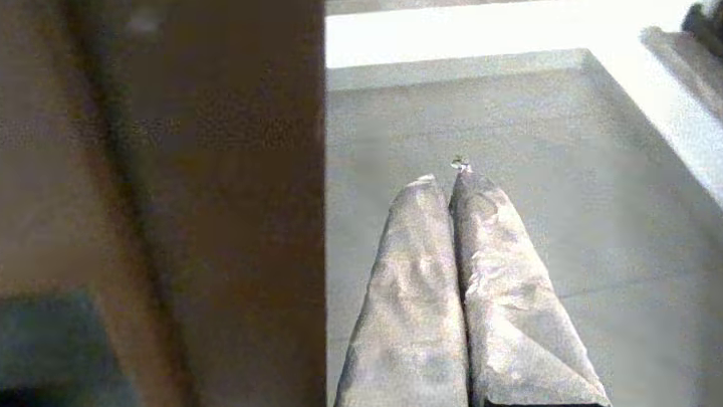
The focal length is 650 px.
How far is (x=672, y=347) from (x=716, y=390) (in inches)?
4.52

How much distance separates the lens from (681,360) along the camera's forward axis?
1286 mm

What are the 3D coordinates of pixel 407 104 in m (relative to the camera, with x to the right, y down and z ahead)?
(0.127, -0.275, 1.823)

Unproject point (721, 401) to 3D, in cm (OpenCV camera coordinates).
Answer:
(70.2, 38.6, 122.3)

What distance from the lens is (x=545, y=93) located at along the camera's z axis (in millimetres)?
1894

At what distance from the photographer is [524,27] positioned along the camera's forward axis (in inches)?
74.13

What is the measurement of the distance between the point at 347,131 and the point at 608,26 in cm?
82.3

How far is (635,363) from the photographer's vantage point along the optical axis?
4.188 feet

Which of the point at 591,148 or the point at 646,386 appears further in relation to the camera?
the point at 591,148

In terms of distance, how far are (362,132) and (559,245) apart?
589mm

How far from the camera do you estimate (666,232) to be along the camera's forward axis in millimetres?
1531

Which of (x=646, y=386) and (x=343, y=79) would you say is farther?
(x=343, y=79)

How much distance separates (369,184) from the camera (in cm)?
160.0

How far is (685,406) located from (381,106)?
3.461 feet

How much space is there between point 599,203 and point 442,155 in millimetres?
410

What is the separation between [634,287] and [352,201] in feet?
2.184

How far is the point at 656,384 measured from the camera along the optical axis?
1.245 metres

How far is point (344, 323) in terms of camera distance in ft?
4.294

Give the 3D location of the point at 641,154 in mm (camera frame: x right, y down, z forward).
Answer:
(750, -132, 1727)

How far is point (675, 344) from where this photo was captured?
4.308ft
